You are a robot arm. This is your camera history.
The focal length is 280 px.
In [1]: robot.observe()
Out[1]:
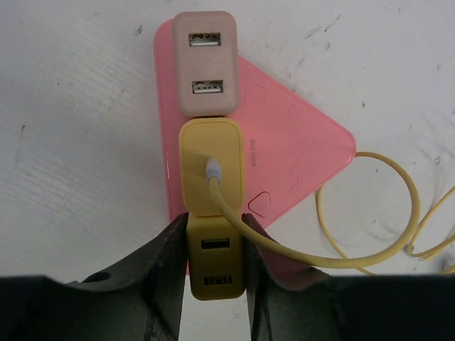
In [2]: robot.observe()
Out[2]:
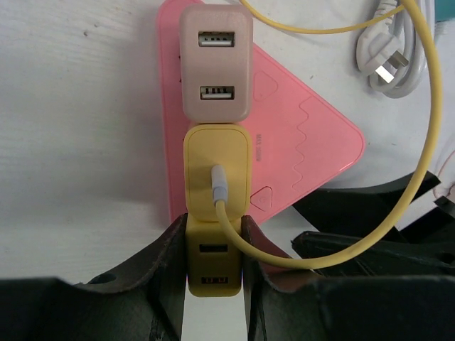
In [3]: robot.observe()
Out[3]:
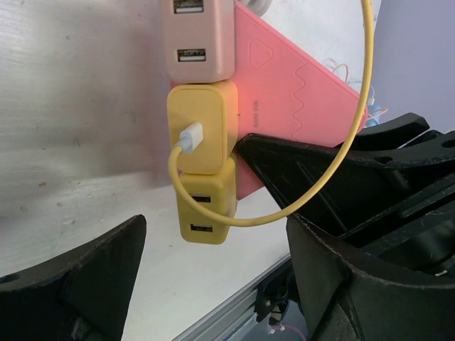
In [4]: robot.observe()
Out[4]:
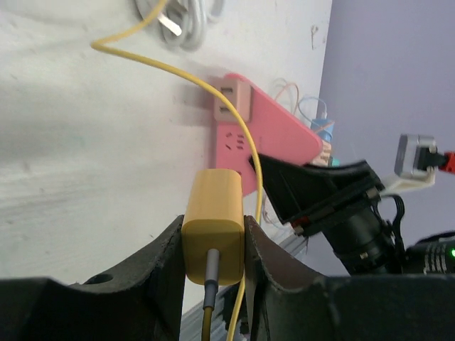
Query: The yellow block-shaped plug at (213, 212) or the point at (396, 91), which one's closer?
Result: The yellow block-shaped plug at (213, 212).
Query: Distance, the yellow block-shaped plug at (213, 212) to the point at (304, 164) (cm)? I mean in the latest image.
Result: 19.4 centimetres.
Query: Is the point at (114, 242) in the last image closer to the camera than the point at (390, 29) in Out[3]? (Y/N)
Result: Y.
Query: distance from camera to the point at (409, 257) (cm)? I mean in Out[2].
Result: 15.3 centimetres.
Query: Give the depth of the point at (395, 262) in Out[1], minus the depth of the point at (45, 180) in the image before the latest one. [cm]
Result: 10.1 centimetres.
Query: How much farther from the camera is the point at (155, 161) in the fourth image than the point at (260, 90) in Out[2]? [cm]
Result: 13.3 centimetres.
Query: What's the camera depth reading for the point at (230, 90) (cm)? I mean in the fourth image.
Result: 25.9 centimetres.
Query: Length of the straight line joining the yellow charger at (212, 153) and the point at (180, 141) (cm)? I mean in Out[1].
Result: 1.4 centimetres.
